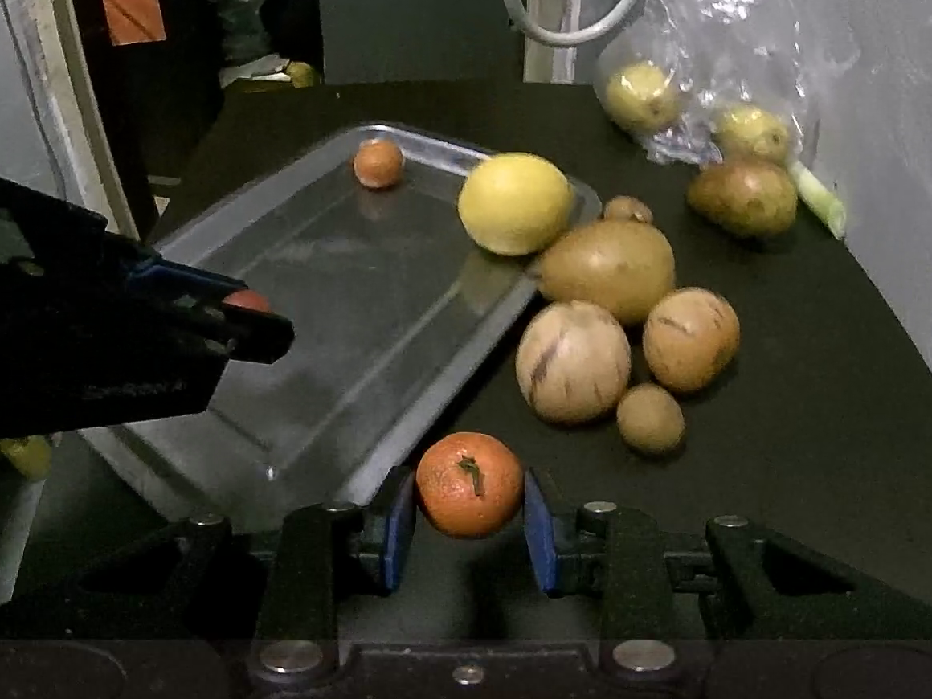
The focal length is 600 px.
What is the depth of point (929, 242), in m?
0.285
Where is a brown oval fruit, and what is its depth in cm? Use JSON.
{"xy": [692, 330], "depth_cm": 24.8}
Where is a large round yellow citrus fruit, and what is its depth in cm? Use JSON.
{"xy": [513, 203], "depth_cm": 30.9}
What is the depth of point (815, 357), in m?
0.293
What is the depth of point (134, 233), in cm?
95.1
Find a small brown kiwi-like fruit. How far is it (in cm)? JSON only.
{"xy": [651, 421], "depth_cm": 23.6}
